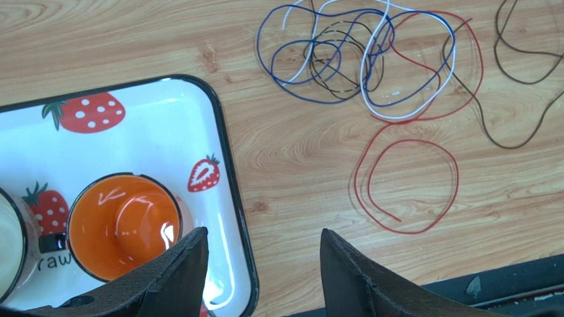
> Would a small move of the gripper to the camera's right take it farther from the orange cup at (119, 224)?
Yes.
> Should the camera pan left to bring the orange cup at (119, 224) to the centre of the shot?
Yes.
